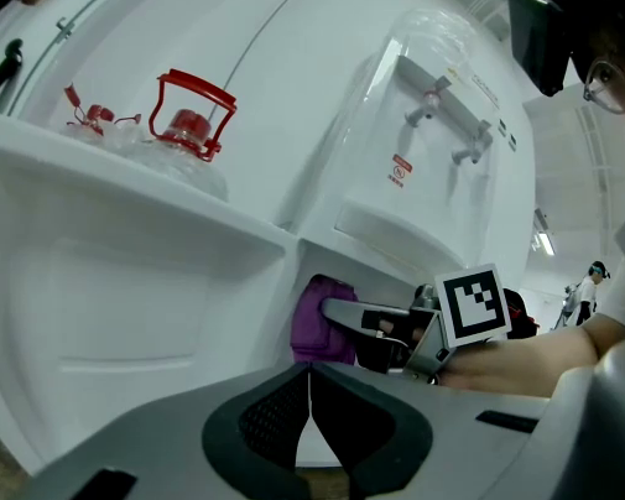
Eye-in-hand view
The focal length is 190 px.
How far into the scene is point [264, 443], counting from the camera, in inches?

2.1 in

Tell me how far into the scene point [266, 332] sits, measured from the camera. [inches]

7.8 in

So how far away from us is the cloth @ [321, 319] in this picture, in inches?

8.4 in

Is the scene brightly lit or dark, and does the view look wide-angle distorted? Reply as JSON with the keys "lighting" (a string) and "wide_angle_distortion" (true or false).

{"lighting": "bright", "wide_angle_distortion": true}

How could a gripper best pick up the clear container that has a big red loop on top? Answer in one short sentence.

Hook or grip the red loop handle and lift it slowly, keeping it upright.

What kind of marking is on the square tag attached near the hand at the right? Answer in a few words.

A black-and-white fiducial-style pattern

